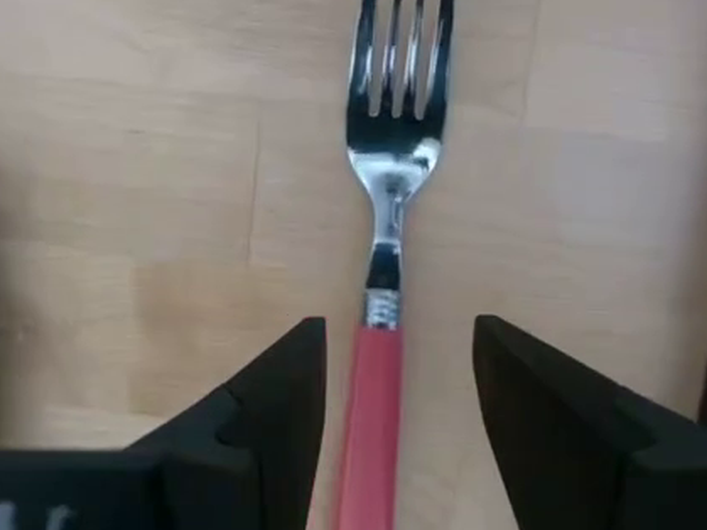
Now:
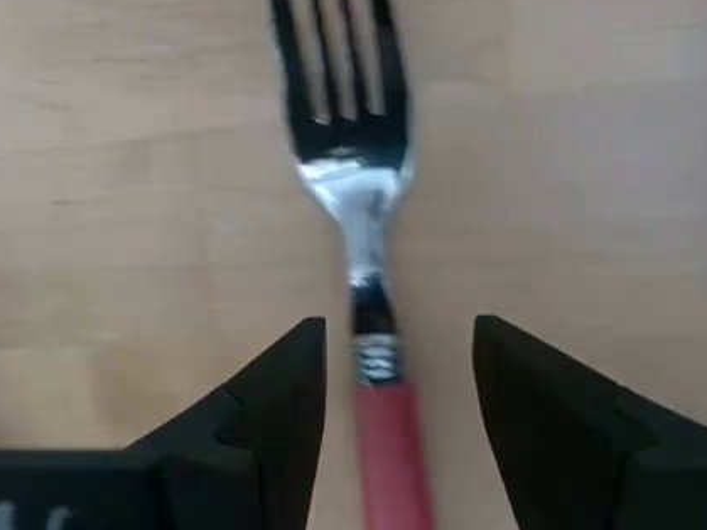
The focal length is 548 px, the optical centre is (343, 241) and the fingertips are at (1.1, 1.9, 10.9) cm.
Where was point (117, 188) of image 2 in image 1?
[187, 131]
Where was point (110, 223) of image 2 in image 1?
[175, 159]
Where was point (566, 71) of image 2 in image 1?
[568, 116]
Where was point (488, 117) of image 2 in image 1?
[503, 139]
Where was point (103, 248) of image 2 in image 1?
[165, 179]
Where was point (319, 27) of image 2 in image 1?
[392, 34]
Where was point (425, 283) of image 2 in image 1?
[429, 257]
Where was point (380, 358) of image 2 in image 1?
[384, 308]
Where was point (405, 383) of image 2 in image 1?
[401, 330]
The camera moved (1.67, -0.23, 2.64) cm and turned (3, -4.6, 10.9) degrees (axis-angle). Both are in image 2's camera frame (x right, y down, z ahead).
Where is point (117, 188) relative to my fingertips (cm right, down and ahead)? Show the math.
In image 1: (187, 131)
Lens distortion: small
With the camera's turn undone = (187, 131) rotated by (-3, 4.6, -10.9) degrees = (220, 189)
Parallax in x = 220 − 117 = 103 px
Pixels from centre = 220 − 343 = -123 px
Depth = (focal length × move right − pixels from centre × move ahead) ÷ parallax = (548 × 1.67 − (-123) × 2.64) ÷ 103 = (915.16 − (-324.72)) ÷ 103 = 1239.88 ÷ 103 = 12.0 cm
Right of the camera = (x − centre x) × depth ÷ focal length = (117 − 343) × 12.0 ÷ 548 = -4.9 cm
Down from the camera = (y − centre y) × depth ÷ focal length = (188 − 241) × 12.0 ÷ 548 = -1.2 cm
Offset = (right, down, depth) − fingertips = (-4.9, -1.2, 12.0) − (1.1, 1.9, 10.9) = (-6.0, -3.1, 1.1) cm
Would the fingertips close on that exact spot? no
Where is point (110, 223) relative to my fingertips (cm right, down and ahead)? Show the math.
In image 1: (175, 159)
Lens distortion: small
With the camera's turn undone = (175, 159) rotated by (-3, 4.6, -10.9) degrees = (213, 218)
Parallax in x = 213 − 110 = 103 px
Pixels from centre = 213 − 343 = -130 px
Depth = (focal length × move right − pixels from centre × move ahead) ÷ parallax = (548 × 1.67 − (-130) × 2.64) ÷ 103 = (915.16 − (-343.2)) ÷ 103 = 1258.36 ÷ 103 = 12.2 cm
Right of the camera = (x − centre x) × depth ÷ focal length = (110 − 343) × 12.2 ÷ 548 = -5.2 cm
Down from the camera = (y − centre y) × depth ÷ focal length = (223 − 241) × 12.2 ÷ 548 = -0.4 cm
Offset = (right, down, depth) − fingertips = (-5.2, -0.4, 12.2) − (1.1, 1.9, 10.9) = (-6.3, -2.3, 1.3) cm
Would the fingertips close on that exact spot? no
